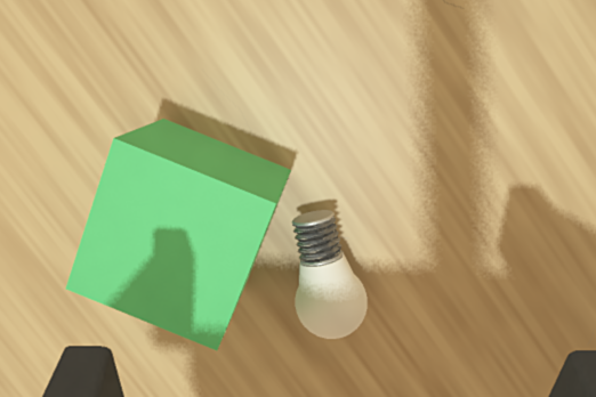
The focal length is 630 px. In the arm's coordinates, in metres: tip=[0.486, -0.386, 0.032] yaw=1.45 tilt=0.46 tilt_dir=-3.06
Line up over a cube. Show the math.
Cube: pixel (176, 229)
Spot straight below the gripper: (340, 255)
Offset right in the picture ≈ -0.043 m
Offset up in the picture ≈ 0.016 m
Picture right, in the arm's axes = (cos(yaw), sin(yaw)) = (cos(1.45), sin(1.45)) = (0.121, 0.993)
Picture up, in the arm's axes = (-sin(yaw), cos(yaw)) = (-0.993, 0.121)
Move = offset right × picture right + offset up × picture up = -0.043 × (0.121, 0.993) + 0.016 × (-0.993, 0.121) = (-0.021, -0.041) m
Target = tip + move = (0.486, -0.386) + (-0.021, -0.041) = (0.465, -0.427) m
Length of the move = √((-0.021)² + (-0.041)²) = 0.046 m
Lined up already (within 0.02 m)? 0.046 ≥ 0.02, so no
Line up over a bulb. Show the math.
Bulb: pixel (325, 278)
Spot straight below the gripper: (340, 255)
Offset right in the picture ≈ -0.004 m
Offset up in the picture ≈ -0.006 m
Picture right, in the arm's axes = (cos(yaw), sin(yaw)) = (cos(1.45), sin(1.45)) = (0.121, 0.993)
Picture up, in the arm's axes = (-sin(yaw), cos(yaw)) = (-0.993, 0.121)
Move = offset right × picture right + offset up × picture up = -0.004 × (0.121, 0.993) + (-0.006) × (-0.993, 0.121) = (0.005, -0.005) m
Target = tip + move = (0.486, -0.386) + (0.005, -0.005) = (0.491, -0.391) m
Length of the move = √(0.005² + (-0.005)²) = 0.007 m
Lined up already (within 0.02 m)? 0.007 < 0.02, so yes
